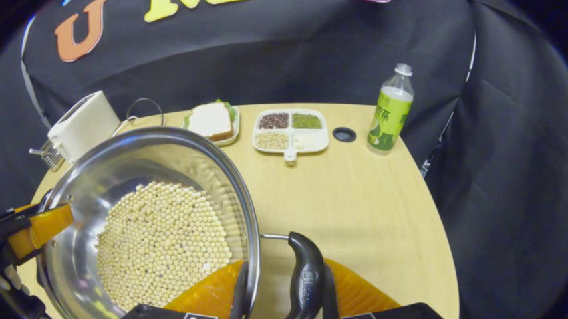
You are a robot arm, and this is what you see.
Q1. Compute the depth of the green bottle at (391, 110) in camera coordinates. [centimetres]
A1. Roughly 34cm.

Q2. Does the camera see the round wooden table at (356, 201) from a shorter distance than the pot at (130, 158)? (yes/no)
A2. No

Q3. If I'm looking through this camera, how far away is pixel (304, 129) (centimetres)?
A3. It's 46cm away.

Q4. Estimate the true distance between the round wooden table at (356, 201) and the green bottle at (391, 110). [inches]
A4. It comes to 8in.

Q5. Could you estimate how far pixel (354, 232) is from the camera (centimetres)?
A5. Roughly 30cm.

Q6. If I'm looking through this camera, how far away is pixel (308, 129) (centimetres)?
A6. 46cm.

